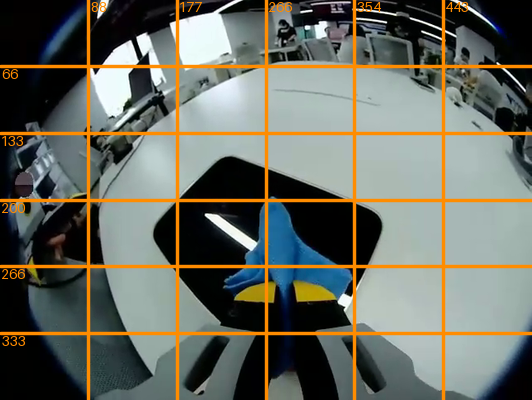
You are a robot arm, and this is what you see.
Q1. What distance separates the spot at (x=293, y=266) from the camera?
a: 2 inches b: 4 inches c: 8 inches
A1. b

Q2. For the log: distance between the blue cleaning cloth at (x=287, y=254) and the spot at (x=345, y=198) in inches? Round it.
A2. 3 inches.

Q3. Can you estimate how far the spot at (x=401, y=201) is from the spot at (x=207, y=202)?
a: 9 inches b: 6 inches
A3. a

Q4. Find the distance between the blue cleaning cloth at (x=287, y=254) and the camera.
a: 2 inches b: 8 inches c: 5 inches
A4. c

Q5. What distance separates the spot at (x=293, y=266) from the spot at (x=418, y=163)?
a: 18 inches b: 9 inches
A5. b

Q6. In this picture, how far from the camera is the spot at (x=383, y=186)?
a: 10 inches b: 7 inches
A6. b

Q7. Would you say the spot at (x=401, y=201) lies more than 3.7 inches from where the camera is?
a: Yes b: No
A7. a

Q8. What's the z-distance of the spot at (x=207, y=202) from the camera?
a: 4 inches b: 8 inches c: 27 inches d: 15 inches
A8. b

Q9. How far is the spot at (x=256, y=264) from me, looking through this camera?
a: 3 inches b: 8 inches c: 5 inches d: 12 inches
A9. c

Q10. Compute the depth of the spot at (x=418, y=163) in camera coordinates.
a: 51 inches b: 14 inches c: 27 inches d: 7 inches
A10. d

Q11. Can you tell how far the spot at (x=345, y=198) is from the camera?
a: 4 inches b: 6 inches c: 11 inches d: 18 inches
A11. b

